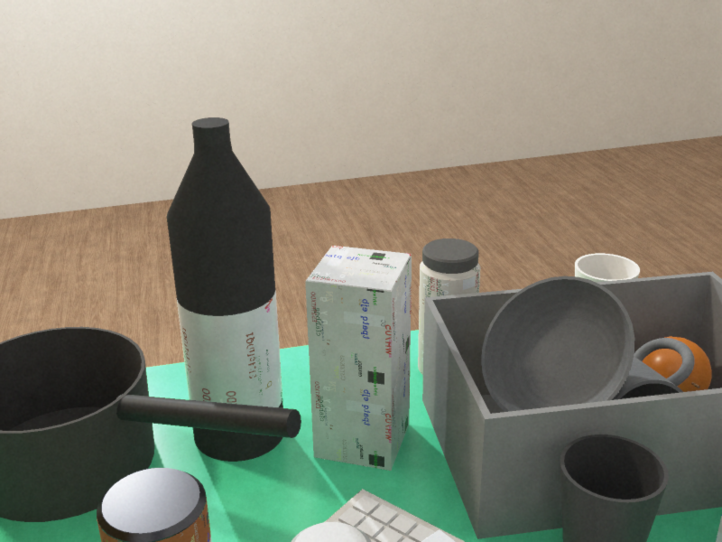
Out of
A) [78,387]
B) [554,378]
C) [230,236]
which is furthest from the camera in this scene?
[78,387]

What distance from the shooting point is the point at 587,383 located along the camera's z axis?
73.0 cm

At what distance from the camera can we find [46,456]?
693 mm

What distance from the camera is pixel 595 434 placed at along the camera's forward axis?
66.1 cm

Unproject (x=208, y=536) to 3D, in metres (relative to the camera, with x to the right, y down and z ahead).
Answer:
(-0.107, 0.186, 0.596)

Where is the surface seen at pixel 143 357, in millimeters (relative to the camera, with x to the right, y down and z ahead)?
(-200, 79, 779)

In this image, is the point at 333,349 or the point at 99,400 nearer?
the point at 333,349

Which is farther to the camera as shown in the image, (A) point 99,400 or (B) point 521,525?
(A) point 99,400

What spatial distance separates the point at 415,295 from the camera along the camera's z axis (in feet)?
9.65

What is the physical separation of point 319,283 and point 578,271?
0.35m

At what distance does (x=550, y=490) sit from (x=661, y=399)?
0.12 metres

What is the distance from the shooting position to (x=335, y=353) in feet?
2.42

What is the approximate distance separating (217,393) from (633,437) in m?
0.36

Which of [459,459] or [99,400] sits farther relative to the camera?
[99,400]

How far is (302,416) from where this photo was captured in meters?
0.85

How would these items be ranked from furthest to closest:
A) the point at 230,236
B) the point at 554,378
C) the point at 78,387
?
the point at 78,387 > the point at 554,378 > the point at 230,236

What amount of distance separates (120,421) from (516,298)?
1.193ft

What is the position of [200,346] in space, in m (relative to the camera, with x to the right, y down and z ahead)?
(-0.140, 0.066, 0.741)

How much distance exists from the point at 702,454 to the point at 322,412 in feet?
1.06

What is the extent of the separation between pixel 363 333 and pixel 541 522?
0.21m

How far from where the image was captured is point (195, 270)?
27.86 inches

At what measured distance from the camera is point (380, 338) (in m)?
0.72

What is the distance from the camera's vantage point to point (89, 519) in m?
0.72
